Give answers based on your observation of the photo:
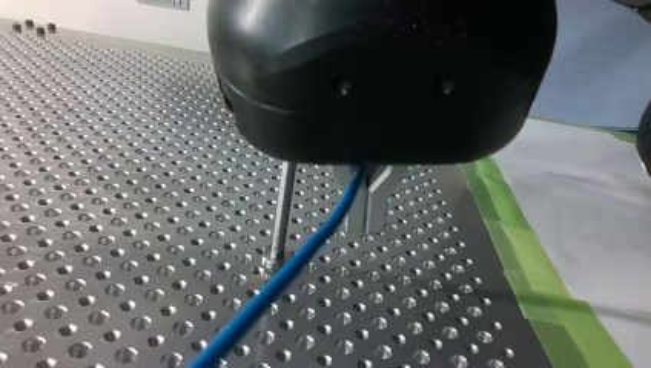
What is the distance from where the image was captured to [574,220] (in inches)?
16.43

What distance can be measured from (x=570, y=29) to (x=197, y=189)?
0.875 m

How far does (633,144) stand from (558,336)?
1.726 feet

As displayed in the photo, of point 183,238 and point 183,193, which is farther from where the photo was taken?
point 183,193

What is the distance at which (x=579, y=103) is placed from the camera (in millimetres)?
762

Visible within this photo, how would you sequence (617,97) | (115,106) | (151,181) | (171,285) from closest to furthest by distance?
(171,285) → (151,181) → (115,106) → (617,97)

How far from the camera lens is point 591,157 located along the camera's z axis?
0.592 m

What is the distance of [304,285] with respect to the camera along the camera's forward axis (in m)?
0.273

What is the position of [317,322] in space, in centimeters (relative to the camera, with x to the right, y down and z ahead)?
(-0.7, 6.6, 24.8)

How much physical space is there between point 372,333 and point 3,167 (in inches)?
10.83

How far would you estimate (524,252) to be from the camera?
1.136 feet

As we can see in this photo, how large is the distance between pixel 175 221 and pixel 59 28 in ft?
1.635

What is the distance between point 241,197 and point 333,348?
0.150m

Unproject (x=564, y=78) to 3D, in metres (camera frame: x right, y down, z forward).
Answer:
(0.401, -0.206, 0.804)

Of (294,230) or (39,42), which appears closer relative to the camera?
(294,230)

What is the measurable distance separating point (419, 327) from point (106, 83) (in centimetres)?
41.8

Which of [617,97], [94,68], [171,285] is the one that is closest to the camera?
[171,285]

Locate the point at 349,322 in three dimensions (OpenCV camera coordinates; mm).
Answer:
(10, 67, 253)

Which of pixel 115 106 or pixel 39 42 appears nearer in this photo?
pixel 115 106

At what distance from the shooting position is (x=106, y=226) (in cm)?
28.7

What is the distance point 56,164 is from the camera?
13.29 inches

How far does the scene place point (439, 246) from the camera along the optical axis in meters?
0.333

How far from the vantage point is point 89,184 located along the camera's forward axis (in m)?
0.323
